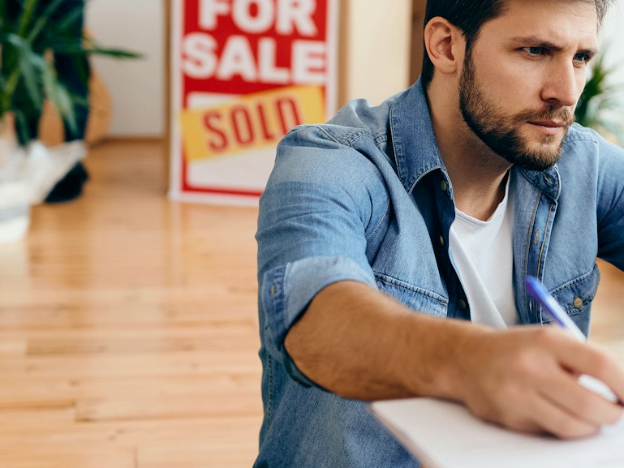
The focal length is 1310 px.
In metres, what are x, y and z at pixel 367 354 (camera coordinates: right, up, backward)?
(0.04, -0.09, -0.96)

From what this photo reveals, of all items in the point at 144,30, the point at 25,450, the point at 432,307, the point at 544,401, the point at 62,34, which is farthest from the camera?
the point at 144,30

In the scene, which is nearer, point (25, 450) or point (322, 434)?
point (322, 434)

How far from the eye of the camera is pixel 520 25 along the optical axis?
1.27m

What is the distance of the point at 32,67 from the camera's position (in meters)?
3.48

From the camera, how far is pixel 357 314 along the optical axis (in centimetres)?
97

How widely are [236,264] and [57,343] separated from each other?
715mm

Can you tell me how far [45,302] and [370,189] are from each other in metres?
1.97

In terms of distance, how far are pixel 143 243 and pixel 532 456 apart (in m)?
2.89

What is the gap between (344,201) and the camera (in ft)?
3.87

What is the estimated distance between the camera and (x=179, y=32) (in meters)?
4.03

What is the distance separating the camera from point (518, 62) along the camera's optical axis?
1278 mm

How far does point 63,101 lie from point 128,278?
55cm

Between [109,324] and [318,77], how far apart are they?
4.20 feet

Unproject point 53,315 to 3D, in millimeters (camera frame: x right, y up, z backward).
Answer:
(-568, -180, -2999)

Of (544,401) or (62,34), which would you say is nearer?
(544,401)

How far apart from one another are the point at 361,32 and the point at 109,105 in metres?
1.35

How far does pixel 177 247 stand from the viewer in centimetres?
358

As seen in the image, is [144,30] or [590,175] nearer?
[590,175]

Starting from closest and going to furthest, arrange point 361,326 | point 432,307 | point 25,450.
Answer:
point 361,326 → point 432,307 → point 25,450

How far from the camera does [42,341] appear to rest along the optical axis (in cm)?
282

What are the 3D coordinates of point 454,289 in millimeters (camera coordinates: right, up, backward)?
(146, -57, -1330)

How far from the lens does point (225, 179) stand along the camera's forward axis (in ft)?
13.3
